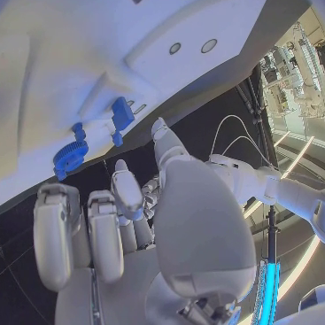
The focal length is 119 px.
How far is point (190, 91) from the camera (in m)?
0.26
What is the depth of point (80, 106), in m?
0.10
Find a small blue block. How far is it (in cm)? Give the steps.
Position in the image: (120, 114)
Edges: (115, 102), (127, 126)
Apparent size = sqrt((127 - 115)**2 + (126 - 102)**2) = 27 px
Actual size ~ 2.9 cm
Depth = focal length * actual size / apparent size = 119 * 2.9 / 27 = 12.8 cm
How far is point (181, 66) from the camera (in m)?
0.12
